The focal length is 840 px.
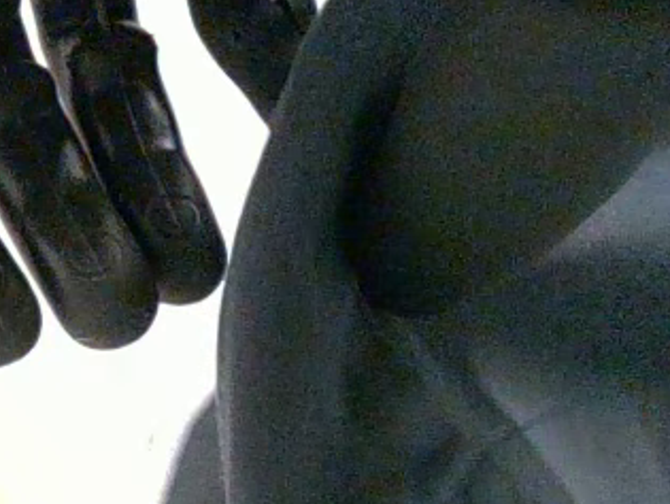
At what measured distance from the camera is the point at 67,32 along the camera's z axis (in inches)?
5.48

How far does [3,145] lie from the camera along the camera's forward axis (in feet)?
0.409

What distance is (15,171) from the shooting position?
12.5cm

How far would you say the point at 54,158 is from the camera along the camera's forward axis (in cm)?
12.7

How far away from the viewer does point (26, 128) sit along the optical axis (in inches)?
4.95

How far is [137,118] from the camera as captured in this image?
0.140 metres

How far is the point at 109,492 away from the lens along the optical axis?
1.230ft
